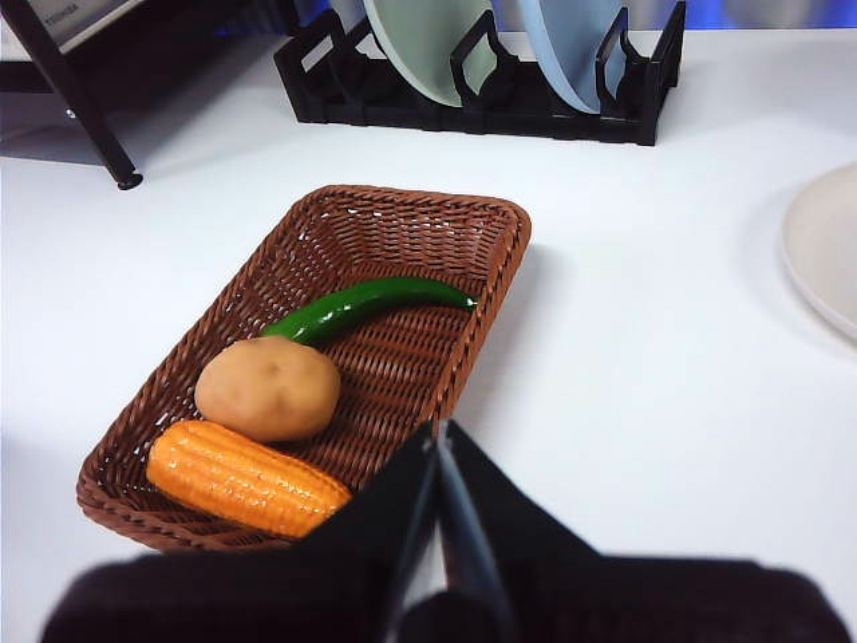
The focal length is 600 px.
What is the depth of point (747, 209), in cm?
47.8
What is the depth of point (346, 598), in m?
0.053
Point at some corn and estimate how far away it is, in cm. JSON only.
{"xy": [243, 477], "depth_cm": 32.2}
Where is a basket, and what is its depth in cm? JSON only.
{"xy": [401, 253], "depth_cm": 48.2}
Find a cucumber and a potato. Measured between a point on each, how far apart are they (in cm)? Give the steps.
Cucumber: at (360, 304), depth ≈ 42.4 cm
Potato: at (267, 389), depth ≈ 34.3 cm
Difference in the image plane ≈ 6.6 cm
Depth difference = 42.4 - 34.3 = 8.1 cm
Straight-line distance = √(difference in the image plane² + depth difference²) = √(6.6² + 8.1²) = 10.4 cm
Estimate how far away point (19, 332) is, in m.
0.538
